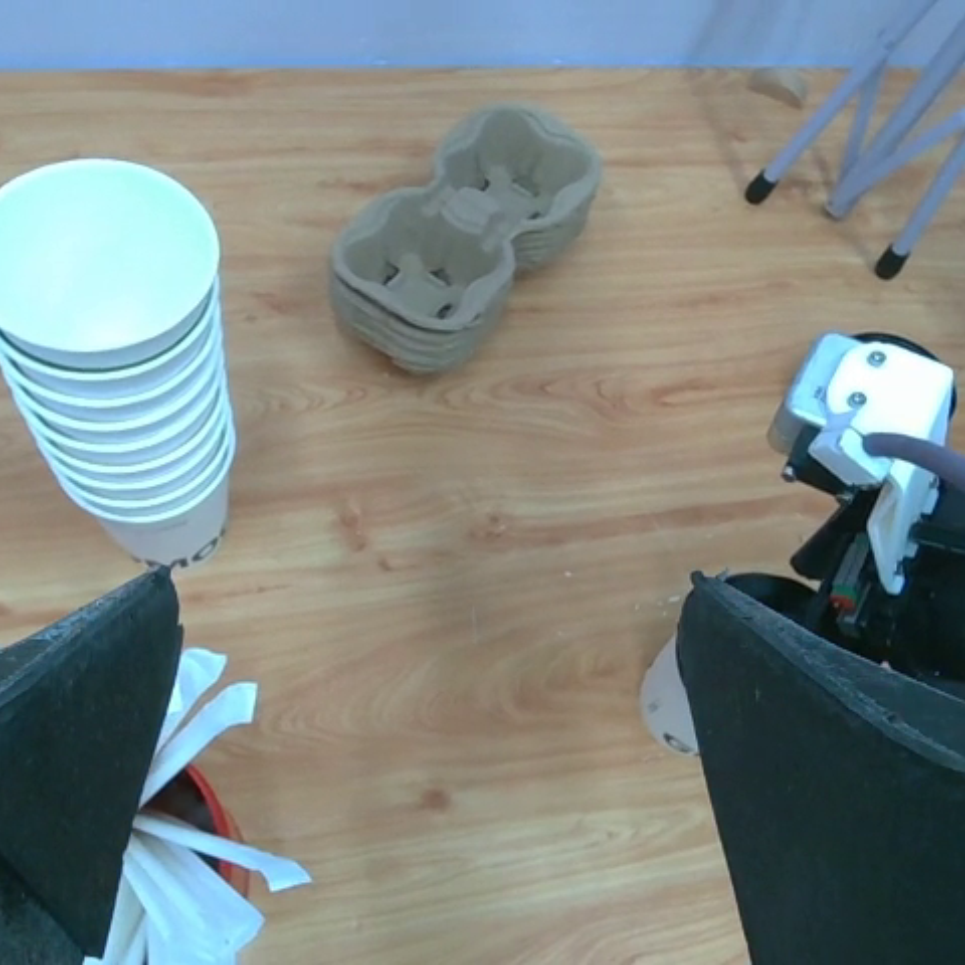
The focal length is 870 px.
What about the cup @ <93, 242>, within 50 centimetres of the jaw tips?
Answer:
yes
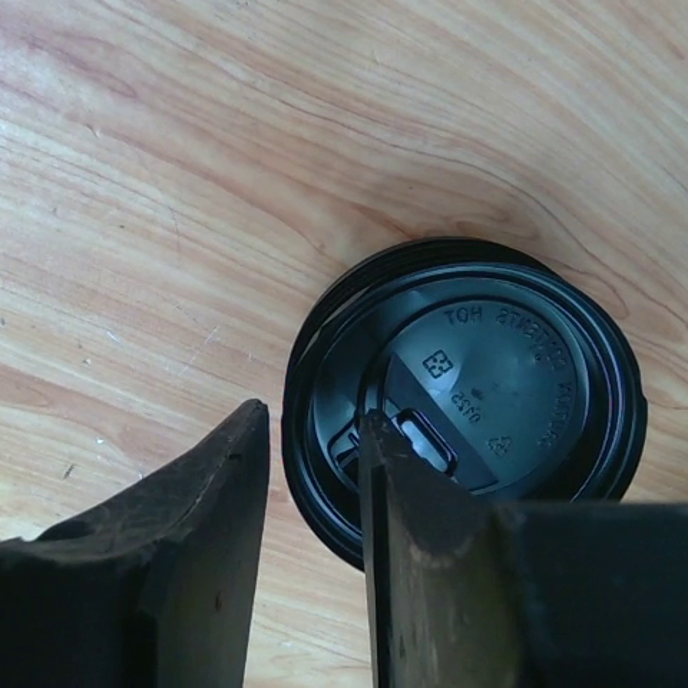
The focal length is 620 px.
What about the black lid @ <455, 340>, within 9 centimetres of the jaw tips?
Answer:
yes
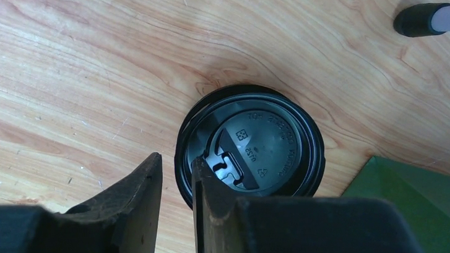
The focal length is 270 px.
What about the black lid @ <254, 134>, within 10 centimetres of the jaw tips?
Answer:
yes
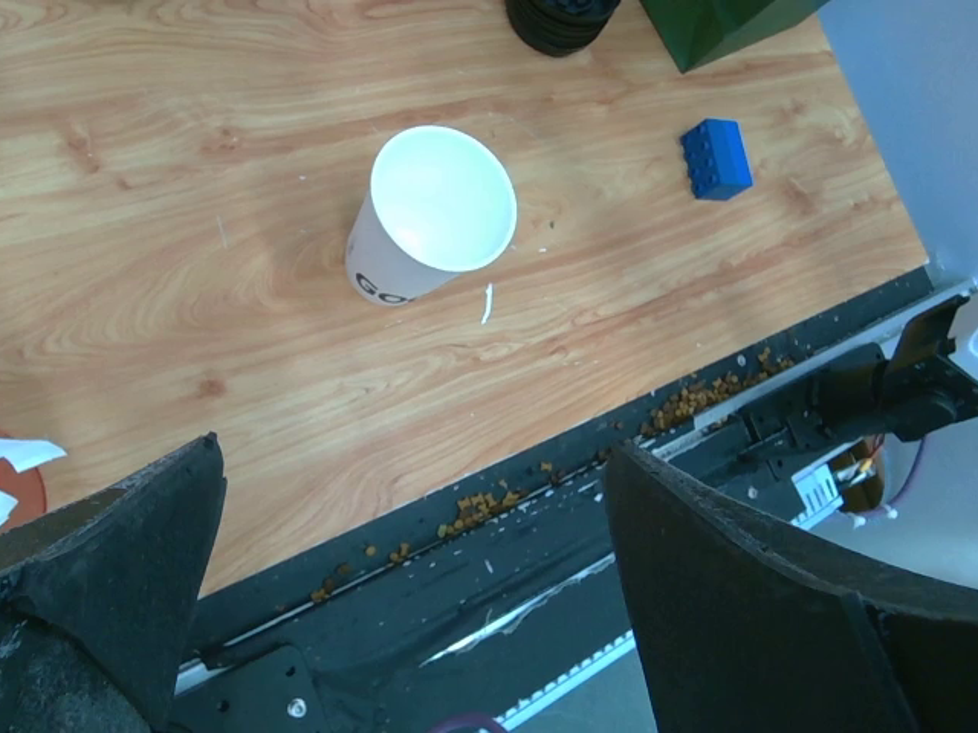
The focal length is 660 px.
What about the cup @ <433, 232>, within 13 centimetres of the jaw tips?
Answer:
no
